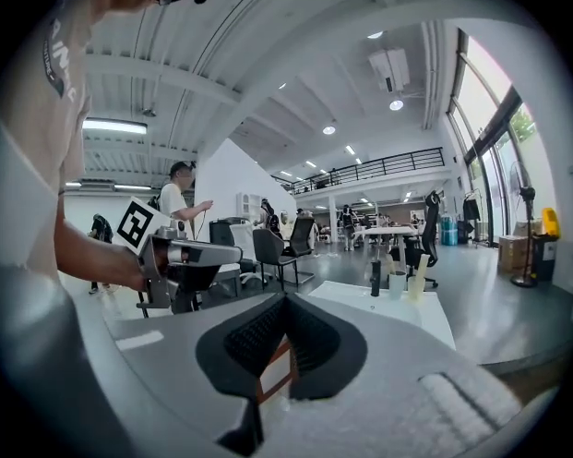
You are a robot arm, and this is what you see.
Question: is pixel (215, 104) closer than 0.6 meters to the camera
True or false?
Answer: false

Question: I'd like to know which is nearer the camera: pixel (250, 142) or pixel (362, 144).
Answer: pixel (362, 144)

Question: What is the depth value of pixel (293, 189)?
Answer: 7.41 meters

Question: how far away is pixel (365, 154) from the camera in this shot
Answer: 5.36 meters

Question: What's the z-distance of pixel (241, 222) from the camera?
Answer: 2.33 meters

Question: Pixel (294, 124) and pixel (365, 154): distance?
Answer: 3.46 meters

